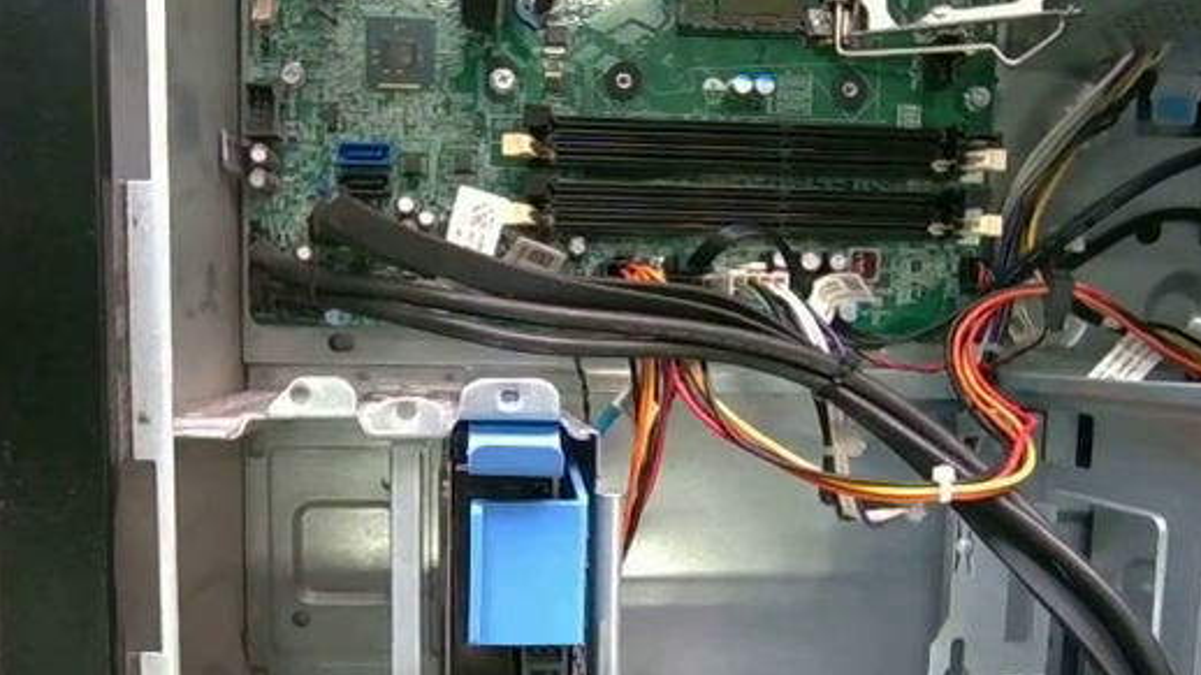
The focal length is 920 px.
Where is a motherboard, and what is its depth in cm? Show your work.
Position in the image: (576, 42)
Edges: (246, 98), (993, 98)
Apparent size = 993 − 246 = 747 px
True size ≈ 24.2 cm
Depth = focal length × true size ÷ apparent size = 920 × 24.2 ÷ 747 = 29.8 cm
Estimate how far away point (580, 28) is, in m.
0.292
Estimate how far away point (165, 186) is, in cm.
14.5
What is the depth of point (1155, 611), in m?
0.230
